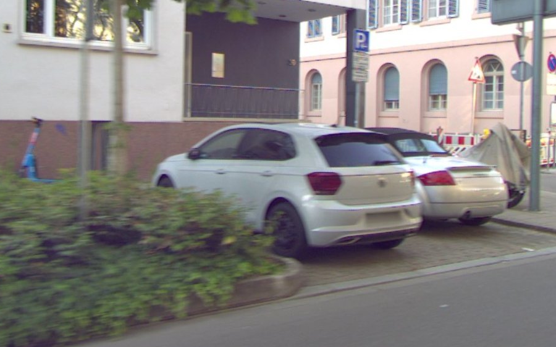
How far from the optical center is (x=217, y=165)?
752cm

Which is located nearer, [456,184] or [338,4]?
[456,184]

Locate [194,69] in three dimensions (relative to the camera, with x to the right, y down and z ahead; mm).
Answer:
(-2143, -2571, 15457)

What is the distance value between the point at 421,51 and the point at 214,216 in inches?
945

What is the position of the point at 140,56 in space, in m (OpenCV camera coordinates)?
(-2.71, -2.22, 11.69)

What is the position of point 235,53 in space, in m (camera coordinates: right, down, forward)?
(-1.16, -3.09, 16.18)

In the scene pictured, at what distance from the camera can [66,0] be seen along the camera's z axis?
15.4 meters

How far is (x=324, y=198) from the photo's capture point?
6413mm

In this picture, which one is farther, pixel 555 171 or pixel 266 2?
pixel 555 171

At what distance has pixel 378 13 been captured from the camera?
29568 mm

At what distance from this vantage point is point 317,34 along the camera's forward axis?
3241 cm

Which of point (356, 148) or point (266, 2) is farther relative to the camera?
point (266, 2)

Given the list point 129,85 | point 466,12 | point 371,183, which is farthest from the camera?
point 466,12

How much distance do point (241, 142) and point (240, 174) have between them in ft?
1.44

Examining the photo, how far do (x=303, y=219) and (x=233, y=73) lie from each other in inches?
406

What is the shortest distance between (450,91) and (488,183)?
1873cm

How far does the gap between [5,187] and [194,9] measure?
3.17 meters

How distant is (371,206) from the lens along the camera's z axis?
21.9ft

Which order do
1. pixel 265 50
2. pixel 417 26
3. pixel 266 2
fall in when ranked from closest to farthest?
1. pixel 266 2
2. pixel 265 50
3. pixel 417 26

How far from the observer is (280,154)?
22.4 feet

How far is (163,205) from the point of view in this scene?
546cm

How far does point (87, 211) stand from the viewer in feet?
17.6

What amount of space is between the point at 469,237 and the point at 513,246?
1.77 feet
